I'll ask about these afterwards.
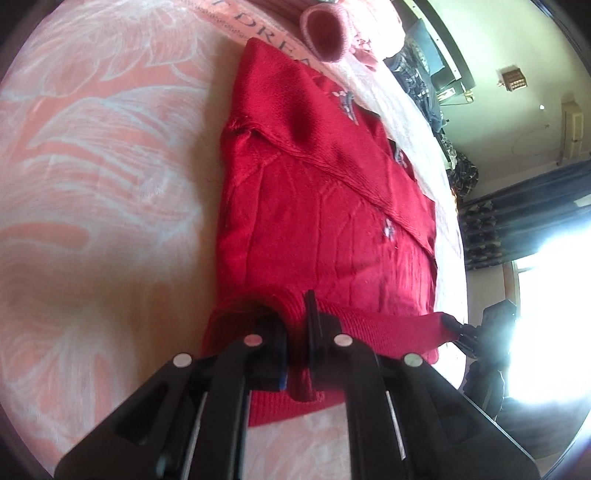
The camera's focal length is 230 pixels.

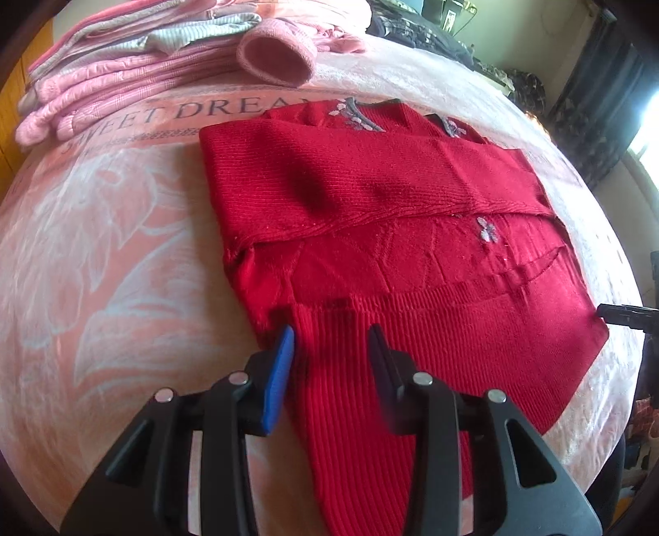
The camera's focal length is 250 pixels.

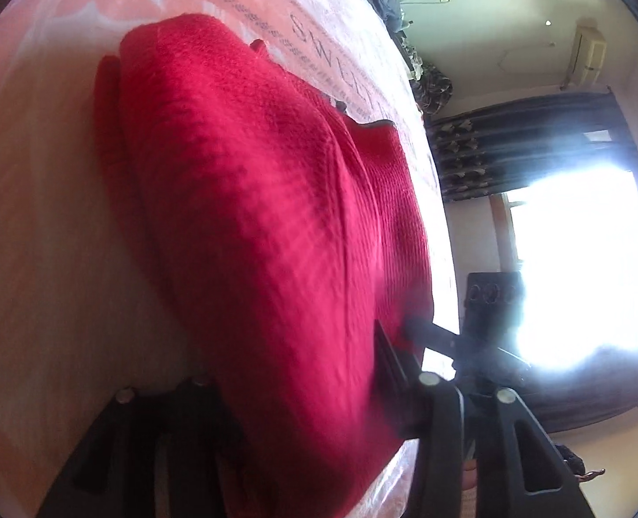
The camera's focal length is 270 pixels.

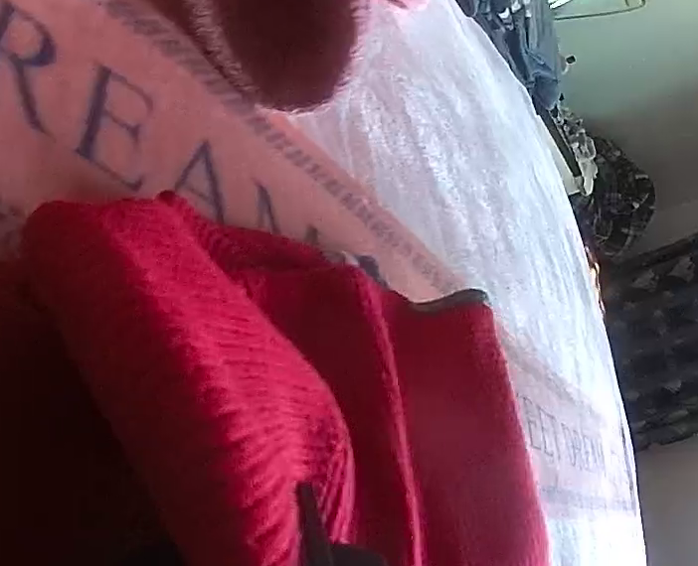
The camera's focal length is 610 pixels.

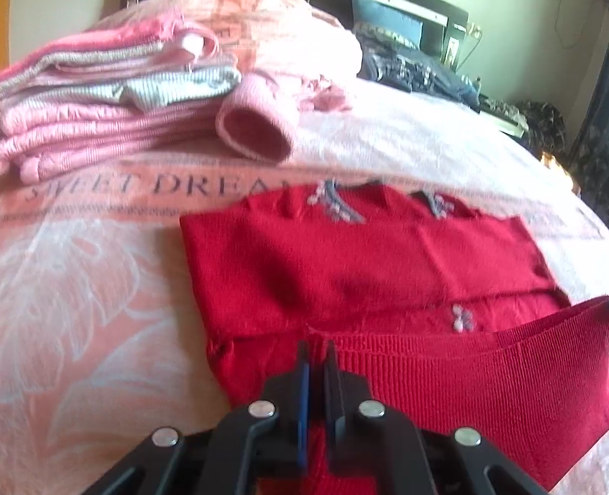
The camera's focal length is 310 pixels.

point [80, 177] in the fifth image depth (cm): 34
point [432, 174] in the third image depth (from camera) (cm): 67
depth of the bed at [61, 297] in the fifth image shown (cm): 21
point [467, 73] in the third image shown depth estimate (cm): 179
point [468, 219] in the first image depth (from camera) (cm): 225
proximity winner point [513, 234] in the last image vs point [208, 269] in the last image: point [208, 269] in the last image
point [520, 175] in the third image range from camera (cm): 188
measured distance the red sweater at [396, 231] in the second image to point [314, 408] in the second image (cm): 13
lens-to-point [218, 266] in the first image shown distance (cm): 13
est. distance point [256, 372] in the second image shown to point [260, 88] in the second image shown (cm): 35
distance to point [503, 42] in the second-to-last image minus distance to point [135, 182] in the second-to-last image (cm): 109
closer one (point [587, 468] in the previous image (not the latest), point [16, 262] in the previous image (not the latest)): point [16, 262] in the previous image (not the latest)
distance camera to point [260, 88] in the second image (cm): 27
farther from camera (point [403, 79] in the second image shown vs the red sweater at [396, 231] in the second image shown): point [403, 79] in the second image shown
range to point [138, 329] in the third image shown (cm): 7
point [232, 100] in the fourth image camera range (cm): 23
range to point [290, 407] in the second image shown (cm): 12
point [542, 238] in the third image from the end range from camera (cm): 183
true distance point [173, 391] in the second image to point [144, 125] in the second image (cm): 31
